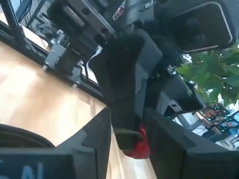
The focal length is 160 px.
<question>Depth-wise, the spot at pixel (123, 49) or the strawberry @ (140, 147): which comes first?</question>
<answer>the strawberry @ (140, 147)</answer>
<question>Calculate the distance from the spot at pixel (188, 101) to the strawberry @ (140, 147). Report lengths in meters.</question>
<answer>0.095 meters</answer>
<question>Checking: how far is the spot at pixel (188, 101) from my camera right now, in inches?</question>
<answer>7.3 inches</answer>
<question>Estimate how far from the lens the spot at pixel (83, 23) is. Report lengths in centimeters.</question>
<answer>14.6 centimeters</answer>
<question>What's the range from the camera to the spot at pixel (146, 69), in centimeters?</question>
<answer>14.0 centimeters</answer>
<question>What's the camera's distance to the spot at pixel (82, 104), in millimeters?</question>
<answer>494 millimeters</answer>
